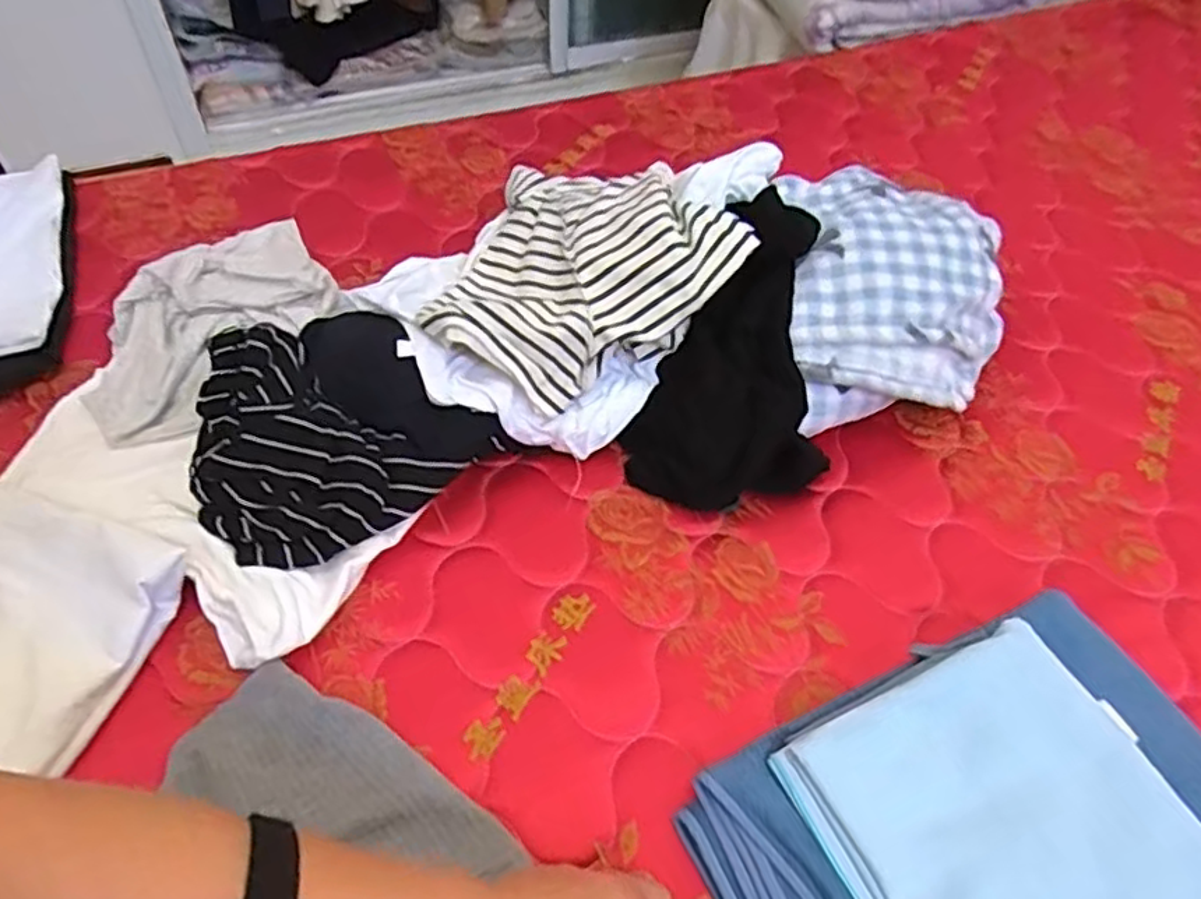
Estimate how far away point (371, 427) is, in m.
0.598
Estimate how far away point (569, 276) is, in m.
0.628
